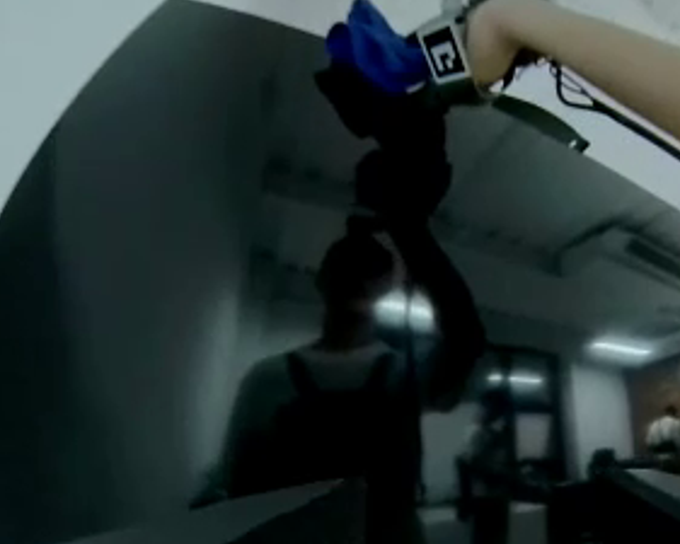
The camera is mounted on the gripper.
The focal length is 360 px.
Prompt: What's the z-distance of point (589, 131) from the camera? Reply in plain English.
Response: The camera is 167.2 centimeters from point (589, 131).

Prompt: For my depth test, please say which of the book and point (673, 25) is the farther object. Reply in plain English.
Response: This image doesn't seem to have a book in it.

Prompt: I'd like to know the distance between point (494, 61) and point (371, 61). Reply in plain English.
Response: Around 13.7 centimeters, point to point.

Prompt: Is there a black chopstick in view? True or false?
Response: false

